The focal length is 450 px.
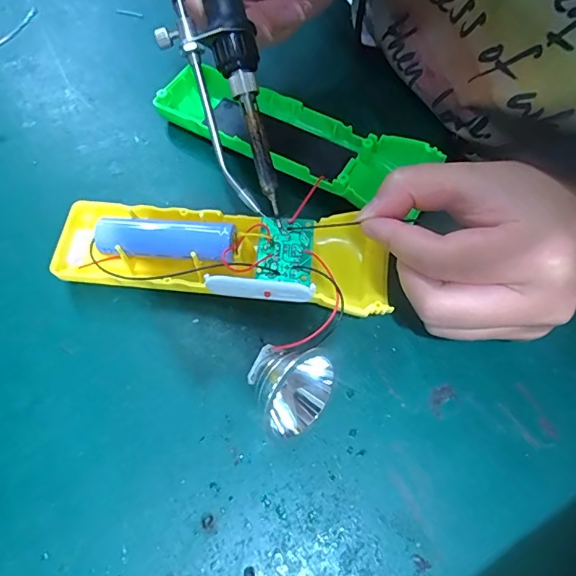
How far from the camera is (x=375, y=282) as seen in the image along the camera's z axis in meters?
0.232

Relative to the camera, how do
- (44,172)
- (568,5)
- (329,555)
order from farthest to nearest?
1. (44,172)
2. (568,5)
3. (329,555)

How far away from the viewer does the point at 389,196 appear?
0.200 meters

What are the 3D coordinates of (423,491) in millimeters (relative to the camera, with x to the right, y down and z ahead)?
(59, 89, 196)

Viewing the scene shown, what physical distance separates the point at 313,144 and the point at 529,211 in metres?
0.154

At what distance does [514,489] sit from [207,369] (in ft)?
0.485

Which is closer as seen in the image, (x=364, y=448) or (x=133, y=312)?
(x=364, y=448)

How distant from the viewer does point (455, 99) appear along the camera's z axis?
0.828 ft

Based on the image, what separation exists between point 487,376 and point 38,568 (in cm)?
21.2

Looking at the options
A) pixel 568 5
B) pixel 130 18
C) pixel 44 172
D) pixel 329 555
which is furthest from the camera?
pixel 130 18

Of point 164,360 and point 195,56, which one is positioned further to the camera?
point 164,360

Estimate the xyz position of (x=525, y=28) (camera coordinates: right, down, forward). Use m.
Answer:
(0.120, -0.131, 0.227)

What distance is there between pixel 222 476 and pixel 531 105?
0.762 feet

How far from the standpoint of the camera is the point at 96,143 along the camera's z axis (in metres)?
0.269

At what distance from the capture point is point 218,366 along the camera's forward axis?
0.216 metres

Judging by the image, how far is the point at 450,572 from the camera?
18.3 centimetres

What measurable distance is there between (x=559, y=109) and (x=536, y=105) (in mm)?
11

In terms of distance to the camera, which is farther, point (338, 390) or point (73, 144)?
point (73, 144)

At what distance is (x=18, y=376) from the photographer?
0.212 m

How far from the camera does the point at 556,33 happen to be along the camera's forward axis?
21.9 centimetres

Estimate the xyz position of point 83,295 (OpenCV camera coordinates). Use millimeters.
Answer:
(-105, 4, 230)

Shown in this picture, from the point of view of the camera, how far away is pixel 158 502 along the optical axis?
0.191m

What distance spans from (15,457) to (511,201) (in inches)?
9.34
